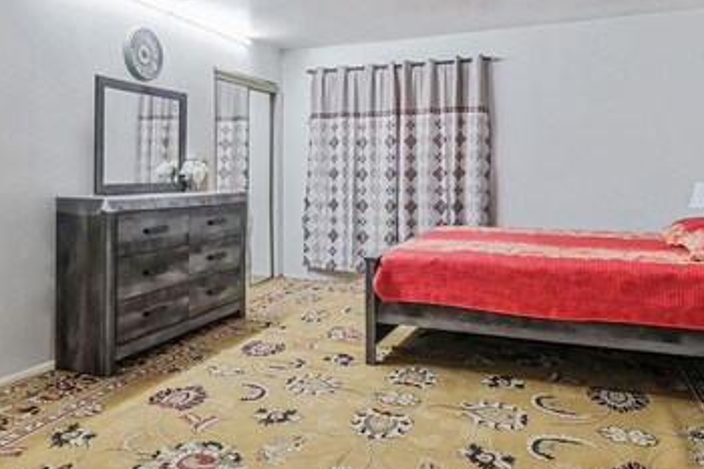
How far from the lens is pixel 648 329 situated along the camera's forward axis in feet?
10.6

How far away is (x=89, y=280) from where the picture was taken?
3375 millimetres

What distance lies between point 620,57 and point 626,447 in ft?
12.8

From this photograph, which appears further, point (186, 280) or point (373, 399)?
point (186, 280)

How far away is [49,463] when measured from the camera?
7.58ft

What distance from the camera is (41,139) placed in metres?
3.41

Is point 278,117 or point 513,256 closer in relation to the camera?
point 513,256

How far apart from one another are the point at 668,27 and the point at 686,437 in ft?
12.6

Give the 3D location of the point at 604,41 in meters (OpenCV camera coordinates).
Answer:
(2.17, -1.69, 5.54)

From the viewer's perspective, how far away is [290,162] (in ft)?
21.9

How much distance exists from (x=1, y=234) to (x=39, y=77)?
37.7 inches

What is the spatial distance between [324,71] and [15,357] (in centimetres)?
425

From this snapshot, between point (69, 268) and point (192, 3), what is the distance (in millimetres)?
2336

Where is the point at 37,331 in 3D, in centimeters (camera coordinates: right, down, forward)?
(-187, 57, 342)

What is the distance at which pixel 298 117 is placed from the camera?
6603mm

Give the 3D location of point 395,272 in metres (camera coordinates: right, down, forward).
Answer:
(0.23, 0.22, 3.61)

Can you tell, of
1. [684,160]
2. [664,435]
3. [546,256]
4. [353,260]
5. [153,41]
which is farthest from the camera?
[353,260]

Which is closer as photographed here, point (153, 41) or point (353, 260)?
point (153, 41)

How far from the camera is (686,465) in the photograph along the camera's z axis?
2.53 m

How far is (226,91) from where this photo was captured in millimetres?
5781

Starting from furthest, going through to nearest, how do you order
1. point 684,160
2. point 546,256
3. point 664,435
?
1. point 684,160
2. point 546,256
3. point 664,435

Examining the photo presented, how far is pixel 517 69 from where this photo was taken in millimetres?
5811

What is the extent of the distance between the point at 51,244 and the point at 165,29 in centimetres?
203
